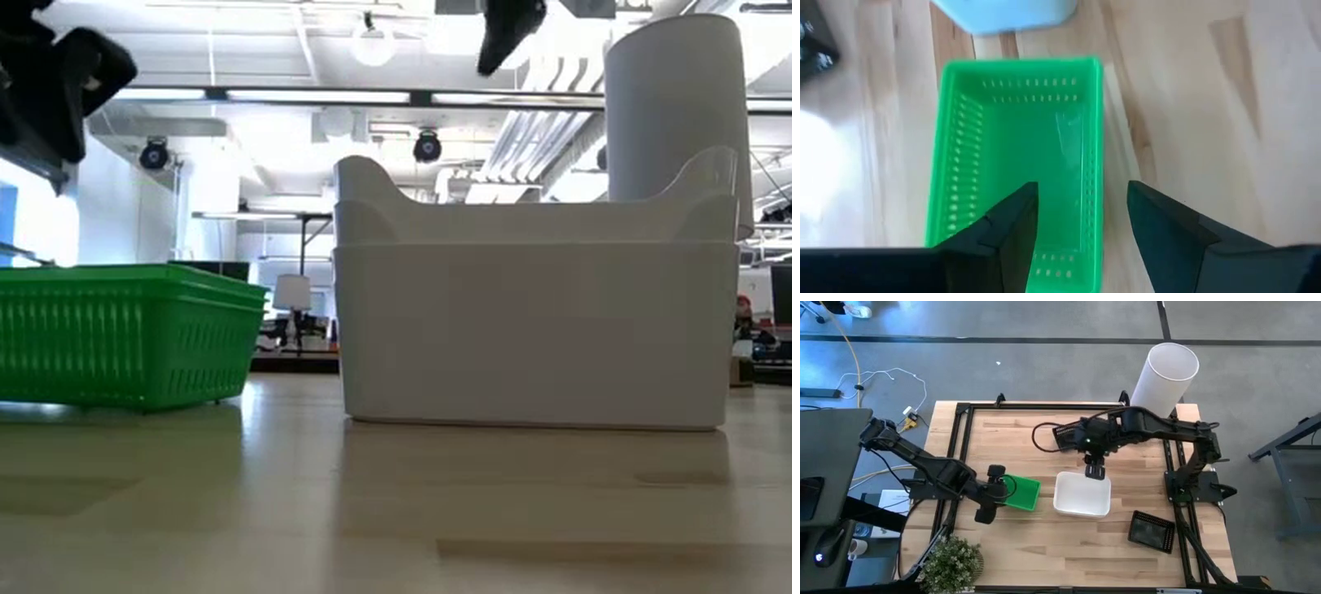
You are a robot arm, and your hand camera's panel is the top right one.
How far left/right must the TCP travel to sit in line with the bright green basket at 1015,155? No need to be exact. 0.05m left.
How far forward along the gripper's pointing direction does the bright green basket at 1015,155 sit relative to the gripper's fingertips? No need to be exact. About 0.13m.
